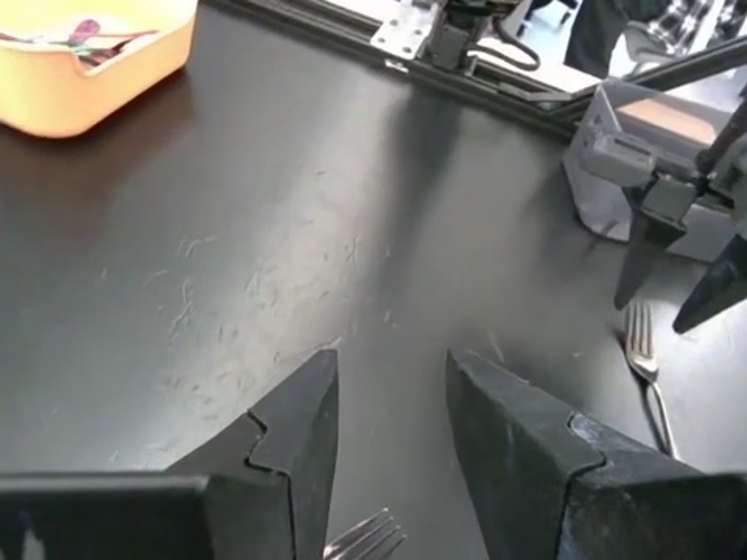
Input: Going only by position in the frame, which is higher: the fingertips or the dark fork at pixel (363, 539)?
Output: the fingertips
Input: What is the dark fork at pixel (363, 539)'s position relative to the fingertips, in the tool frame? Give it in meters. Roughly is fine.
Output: 0.00 m left, 0.15 m down, 0.10 m forward
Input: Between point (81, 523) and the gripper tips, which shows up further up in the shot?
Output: the gripper tips
